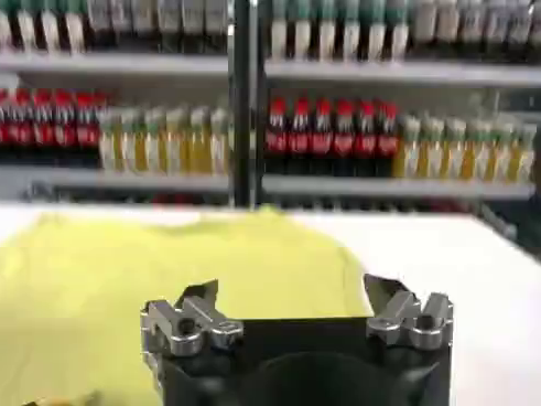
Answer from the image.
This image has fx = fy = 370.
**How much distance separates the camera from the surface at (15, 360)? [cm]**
27.6 centimetres

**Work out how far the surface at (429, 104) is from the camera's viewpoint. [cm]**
113.4 centimetres

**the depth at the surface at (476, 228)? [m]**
0.499 metres

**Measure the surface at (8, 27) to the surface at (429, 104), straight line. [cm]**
127.3 centimetres

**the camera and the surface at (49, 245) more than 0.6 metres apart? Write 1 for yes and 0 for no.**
0

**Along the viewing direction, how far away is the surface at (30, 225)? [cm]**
46.7 centimetres

